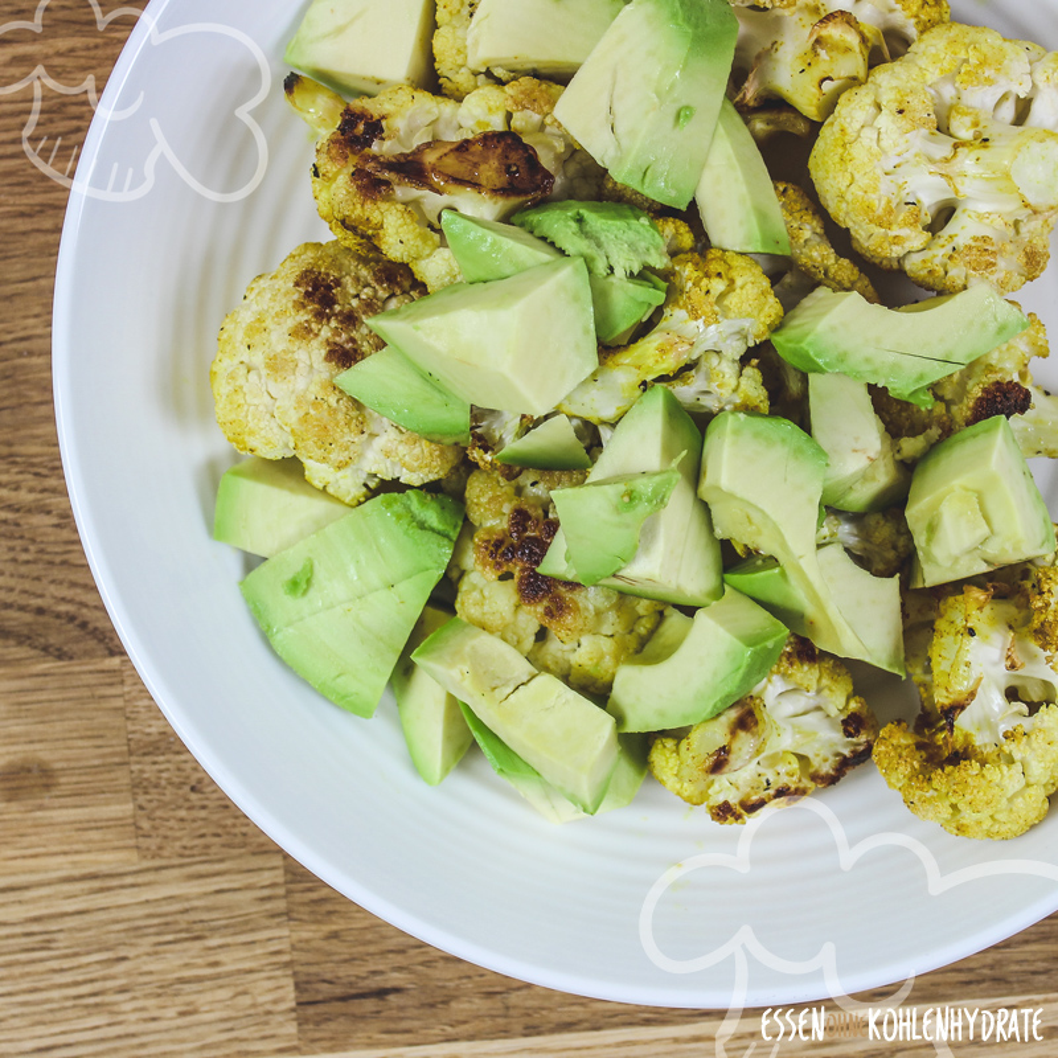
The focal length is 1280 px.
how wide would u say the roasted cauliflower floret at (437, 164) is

In reality, the roasted cauliflower floret at (437, 164) is 0.036 meters wide.

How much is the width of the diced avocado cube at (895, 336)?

From the image, the width of the diced avocado cube at (895, 336) is estimated at 0.016 meters.

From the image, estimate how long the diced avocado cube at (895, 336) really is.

The longest measurement of the diced avocado cube at (895, 336) is around 0.046 meters.

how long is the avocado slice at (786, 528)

The maximum extent of the avocado slice at (786, 528) is roughly 0.055 meters.

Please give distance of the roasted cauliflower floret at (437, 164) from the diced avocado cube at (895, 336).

Going straight from the roasted cauliflower floret at (437, 164) to the diced avocado cube at (895, 336) covers 0.087 meters.

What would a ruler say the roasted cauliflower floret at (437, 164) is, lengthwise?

The longest visible dimension of the roasted cauliflower floret at (437, 164) is 0.051 meters.

